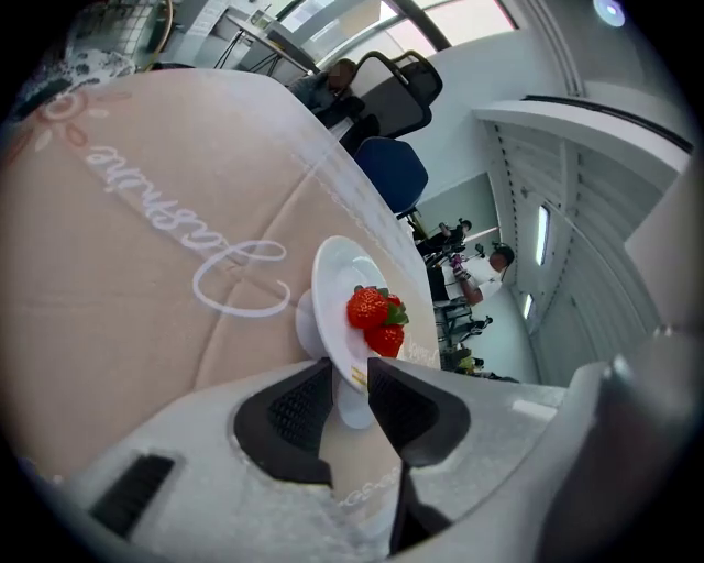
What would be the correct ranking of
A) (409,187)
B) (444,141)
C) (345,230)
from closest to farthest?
1. (345,230)
2. (409,187)
3. (444,141)

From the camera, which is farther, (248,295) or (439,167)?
(439,167)

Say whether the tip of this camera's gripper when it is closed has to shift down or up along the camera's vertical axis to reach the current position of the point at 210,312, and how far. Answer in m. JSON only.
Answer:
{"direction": "up", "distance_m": 0.036}

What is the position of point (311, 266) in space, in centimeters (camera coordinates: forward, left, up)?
(13.5, 3.4, 1.0)

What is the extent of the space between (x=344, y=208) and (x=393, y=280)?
0.429ft

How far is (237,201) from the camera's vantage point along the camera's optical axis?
96 mm

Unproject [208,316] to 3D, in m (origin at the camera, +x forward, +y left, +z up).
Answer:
(0.066, 0.072, -0.019)

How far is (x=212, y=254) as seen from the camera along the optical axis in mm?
77

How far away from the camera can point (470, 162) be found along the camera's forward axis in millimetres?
2486

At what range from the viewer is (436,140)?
7.710ft

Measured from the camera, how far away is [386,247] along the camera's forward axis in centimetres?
28.4

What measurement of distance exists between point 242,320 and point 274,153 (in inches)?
6.49

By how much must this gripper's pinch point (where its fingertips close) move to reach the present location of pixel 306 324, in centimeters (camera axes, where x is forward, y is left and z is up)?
(0.1, 4.0, 2.1)

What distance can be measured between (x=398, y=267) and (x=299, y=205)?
207 mm

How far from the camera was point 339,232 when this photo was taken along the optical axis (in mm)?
183

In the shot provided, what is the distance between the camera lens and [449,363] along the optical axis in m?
3.097

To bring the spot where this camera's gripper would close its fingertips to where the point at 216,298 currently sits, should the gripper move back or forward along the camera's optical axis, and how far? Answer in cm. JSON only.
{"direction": "back", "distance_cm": 3.8}

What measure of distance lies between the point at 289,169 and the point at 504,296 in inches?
243.68

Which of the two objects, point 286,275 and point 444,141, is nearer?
point 286,275

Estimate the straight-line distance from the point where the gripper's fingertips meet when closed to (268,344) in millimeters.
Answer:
63

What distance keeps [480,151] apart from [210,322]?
419.2 cm

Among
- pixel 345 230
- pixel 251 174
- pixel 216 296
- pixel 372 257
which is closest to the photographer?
pixel 216 296

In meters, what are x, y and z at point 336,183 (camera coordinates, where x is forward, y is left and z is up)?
(0.220, 0.024, 0.139)

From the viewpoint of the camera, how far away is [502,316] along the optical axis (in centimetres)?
390.9

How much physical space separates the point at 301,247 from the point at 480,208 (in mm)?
4584

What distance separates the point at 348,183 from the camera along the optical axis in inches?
10.03

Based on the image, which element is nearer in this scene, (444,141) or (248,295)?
(248,295)
